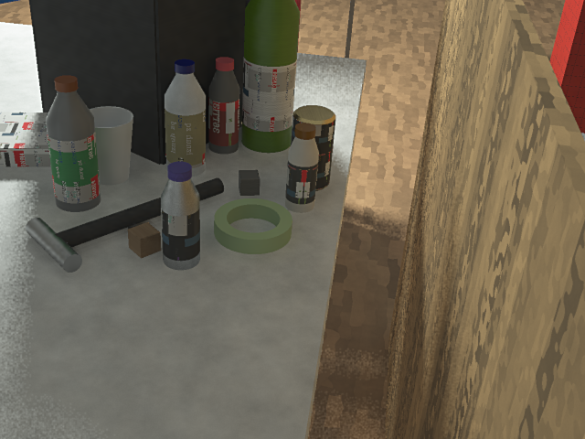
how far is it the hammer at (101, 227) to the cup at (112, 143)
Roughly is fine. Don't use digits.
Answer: sixteen centimetres
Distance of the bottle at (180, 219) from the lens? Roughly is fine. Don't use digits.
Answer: ninety-five centimetres
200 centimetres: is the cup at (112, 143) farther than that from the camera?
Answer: no
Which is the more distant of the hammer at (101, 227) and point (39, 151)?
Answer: point (39, 151)
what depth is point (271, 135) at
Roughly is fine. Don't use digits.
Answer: one hundred twenty-eight centimetres
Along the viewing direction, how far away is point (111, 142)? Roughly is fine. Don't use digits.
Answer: one hundred twelve centimetres
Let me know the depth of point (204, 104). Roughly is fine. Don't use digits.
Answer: one hundred sixteen centimetres
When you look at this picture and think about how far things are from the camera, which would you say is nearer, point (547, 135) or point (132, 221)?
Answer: point (547, 135)
